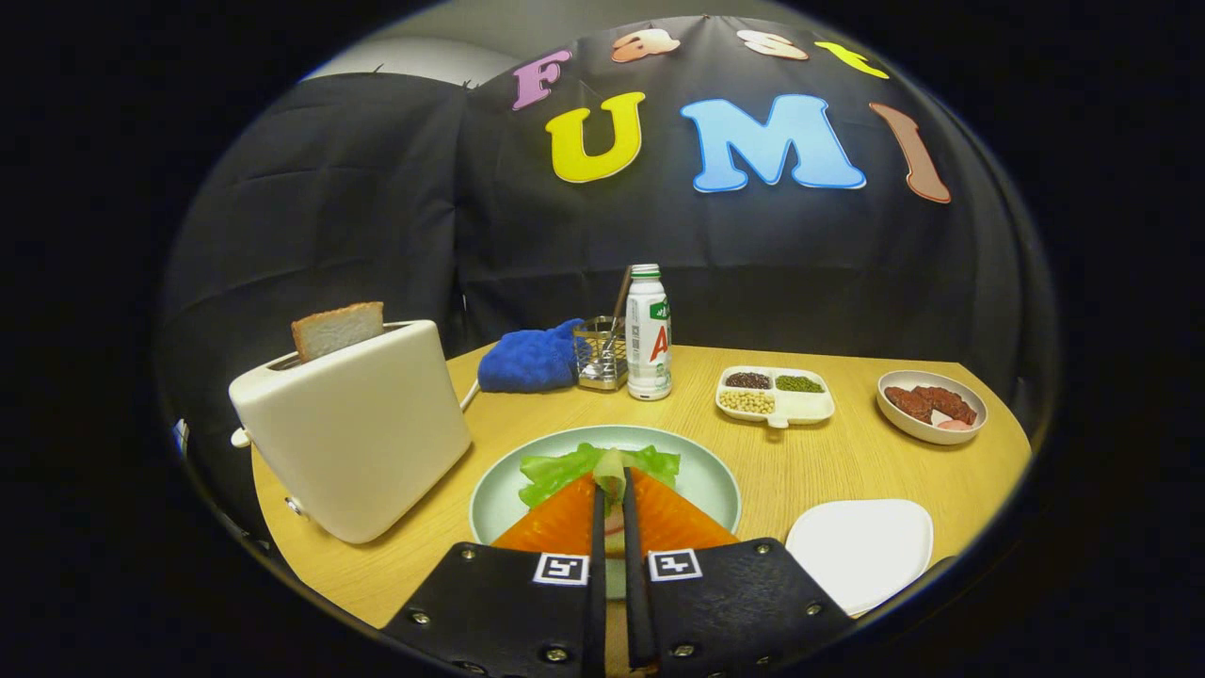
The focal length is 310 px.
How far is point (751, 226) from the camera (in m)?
0.506
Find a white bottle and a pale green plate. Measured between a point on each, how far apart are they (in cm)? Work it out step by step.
White bottle: pixel (646, 332), depth ≈ 39.7 cm
Pale green plate: pixel (704, 486), depth ≈ 22.6 cm
Difference in the image plane ≈ 15.9 cm
Depth difference = 39.7 − 22.6 = 17.1 cm
Total distance = √(difference in the image plane² + depth difference²) = √(15.9² + 17.1²) = 23.3 cm
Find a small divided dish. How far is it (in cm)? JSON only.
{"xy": [801, 408], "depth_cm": 32.9}
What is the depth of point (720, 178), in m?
0.499
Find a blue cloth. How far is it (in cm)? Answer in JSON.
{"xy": [529, 365], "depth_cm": 46.8}
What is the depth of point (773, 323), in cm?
55.5
